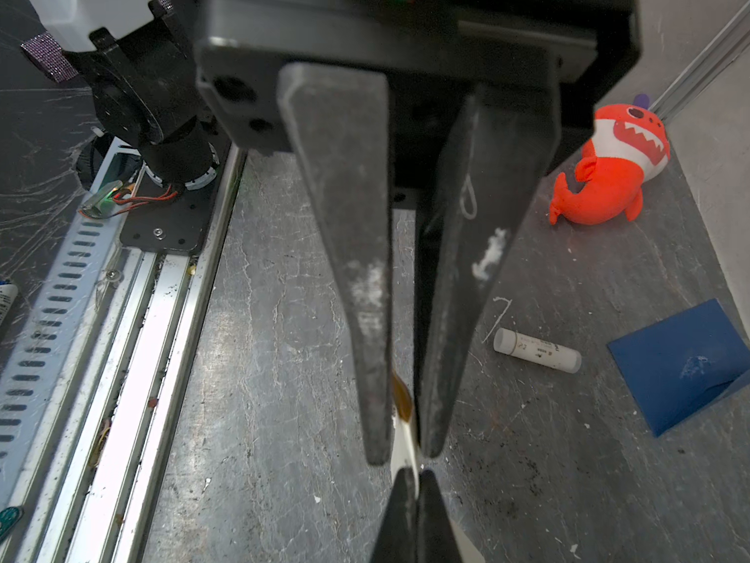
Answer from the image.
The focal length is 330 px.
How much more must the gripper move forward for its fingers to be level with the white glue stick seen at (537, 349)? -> Roughly 0.239 meters
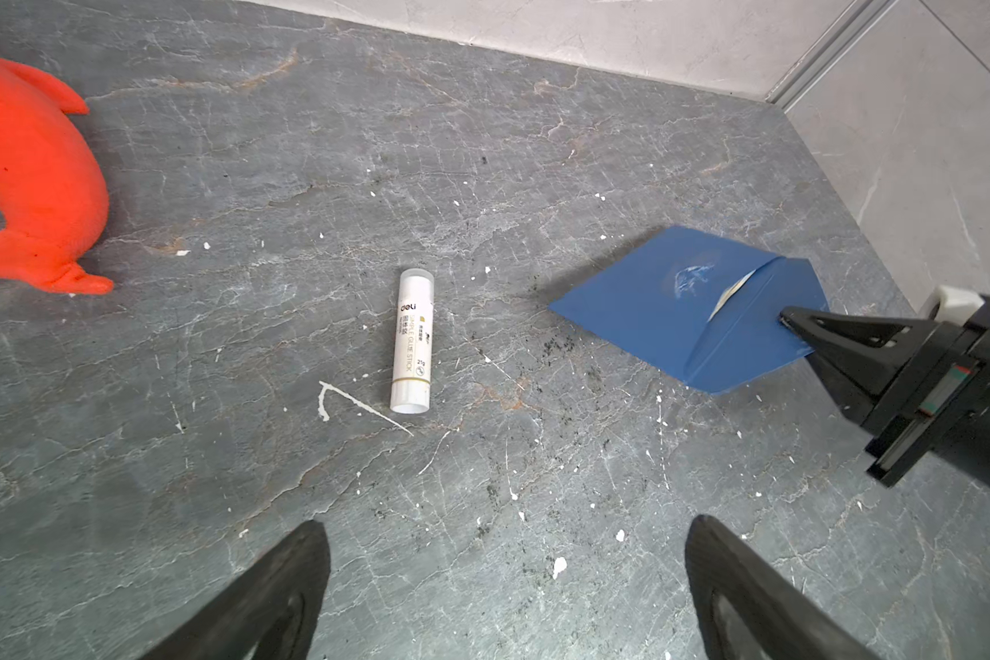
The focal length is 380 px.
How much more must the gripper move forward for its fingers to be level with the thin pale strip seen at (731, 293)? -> Roughly 0.206 meters
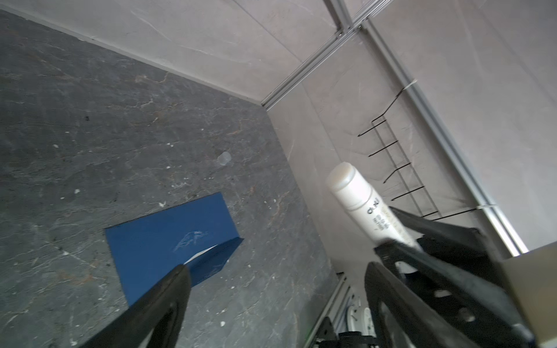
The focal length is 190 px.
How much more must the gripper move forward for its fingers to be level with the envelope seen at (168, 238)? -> Roughly 0.189 meters
